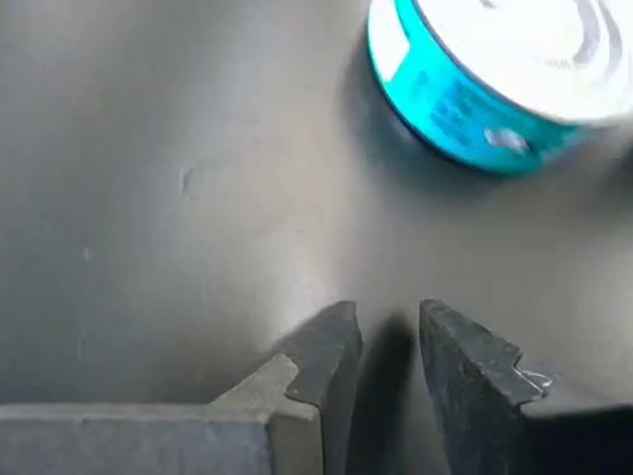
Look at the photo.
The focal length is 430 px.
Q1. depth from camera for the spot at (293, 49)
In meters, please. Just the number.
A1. 0.134

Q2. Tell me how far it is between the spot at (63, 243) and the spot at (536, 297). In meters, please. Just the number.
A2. 0.131

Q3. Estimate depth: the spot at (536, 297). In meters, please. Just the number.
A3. 0.128

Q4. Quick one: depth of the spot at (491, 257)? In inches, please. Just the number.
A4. 5.0

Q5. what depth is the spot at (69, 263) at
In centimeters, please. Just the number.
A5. 10.3

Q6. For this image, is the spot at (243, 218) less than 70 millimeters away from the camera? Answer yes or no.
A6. no

